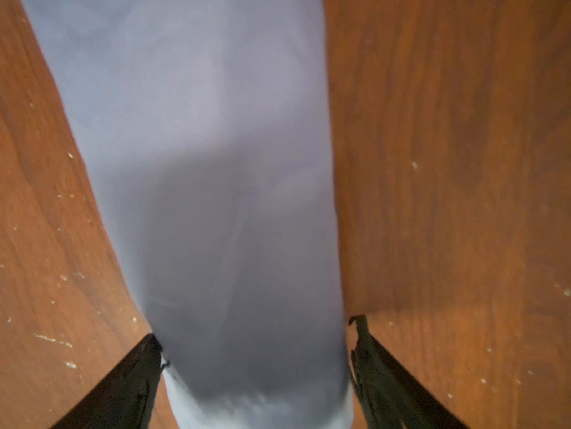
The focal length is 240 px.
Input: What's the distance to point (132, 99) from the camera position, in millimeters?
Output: 81 mm.
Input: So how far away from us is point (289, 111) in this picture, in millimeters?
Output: 86 mm.
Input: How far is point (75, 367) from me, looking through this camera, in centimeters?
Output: 11.3 cm.
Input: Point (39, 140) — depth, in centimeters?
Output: 8.4 cm.
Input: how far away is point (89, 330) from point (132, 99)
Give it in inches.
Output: 4.0 in.
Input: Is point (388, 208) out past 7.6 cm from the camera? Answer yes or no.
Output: Yes.
